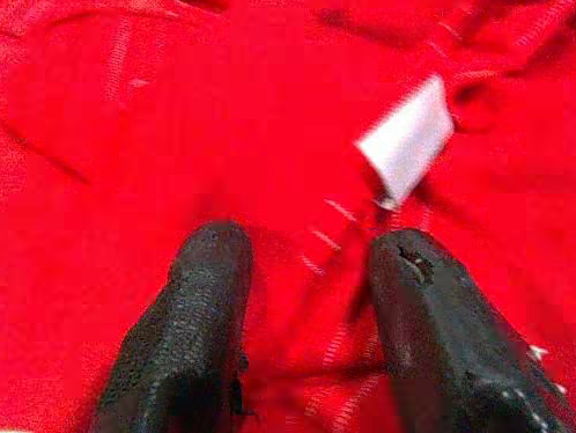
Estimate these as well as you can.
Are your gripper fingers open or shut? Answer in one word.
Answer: Open
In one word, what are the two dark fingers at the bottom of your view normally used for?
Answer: Gripping
What's the distance from my viewpoint to point (481, 111)? A rough figure will do.
Answer: approximately 12 cm
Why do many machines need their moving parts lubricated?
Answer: Lubrication reduces friction and wear between parts that rub together.
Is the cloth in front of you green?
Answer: No, it's red.
Between the white label at (405, 140) and point (189, 418), which is further from where the shot was taken?
Answer: the white label at (405, 140)
